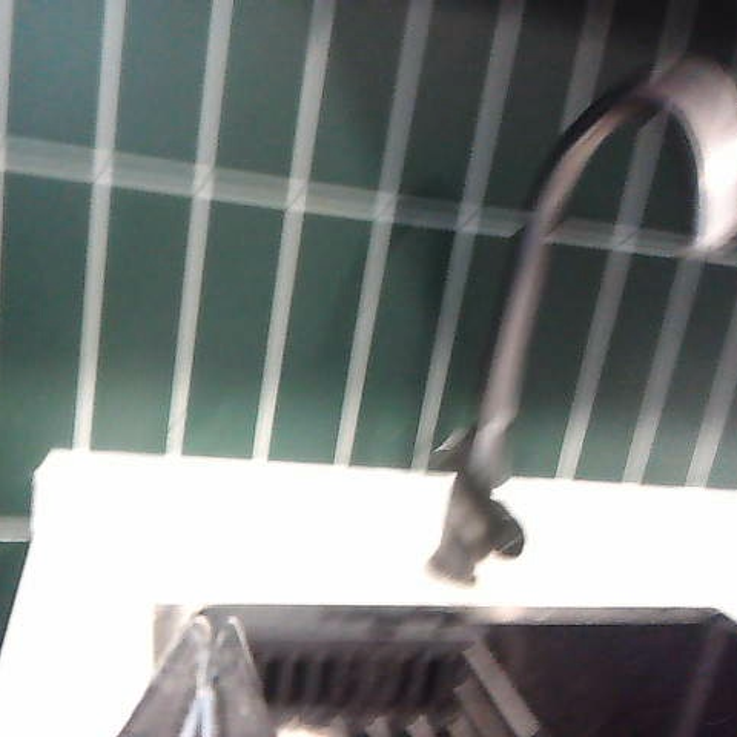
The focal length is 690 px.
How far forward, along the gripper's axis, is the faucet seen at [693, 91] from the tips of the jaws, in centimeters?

Still 36.6 cm.

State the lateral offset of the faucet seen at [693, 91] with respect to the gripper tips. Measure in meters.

About 0.241 m right.

